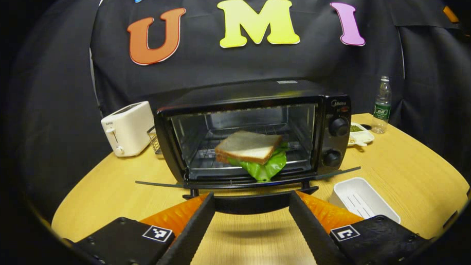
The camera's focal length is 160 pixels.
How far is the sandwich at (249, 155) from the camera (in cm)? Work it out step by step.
Actual span ≈ 13.1 cm
Opposite edges: (214, 151), (285, 160)
Span in the image = √((285 - 214)² + (160 - 151)²) = 72 px
Distance = focal length · actual span / span in the image = 160 · 13.1 / 72 = 29.1 cm
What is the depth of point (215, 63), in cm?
56.0
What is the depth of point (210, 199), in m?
0.128
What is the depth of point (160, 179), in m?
0.327
